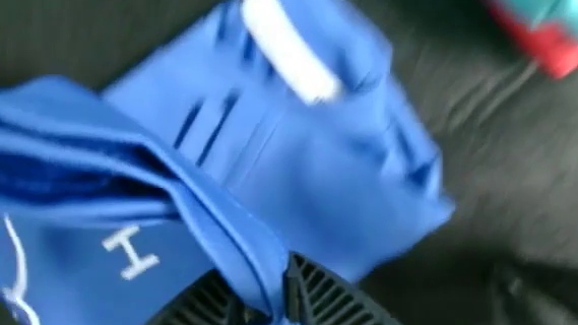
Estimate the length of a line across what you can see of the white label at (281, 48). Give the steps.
Actual span ≈ 1.7 cm
Edge pixels: (267, 59), (301, 36)
Apparent span = √((301 - 267)² + (59 - 36)²) = 41 px
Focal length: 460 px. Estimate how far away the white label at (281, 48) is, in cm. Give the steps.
Distance = focal length · actual span / apparent span = 460 · 1.7 / 41 = 19.1 cm
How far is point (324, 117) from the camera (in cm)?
19.3
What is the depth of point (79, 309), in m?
0.202
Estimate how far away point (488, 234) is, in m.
0.194
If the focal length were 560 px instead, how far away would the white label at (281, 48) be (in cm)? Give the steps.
Distance = focal length · actual span / apparent span = 560 · 1.7 / 41 = 23.2 cm
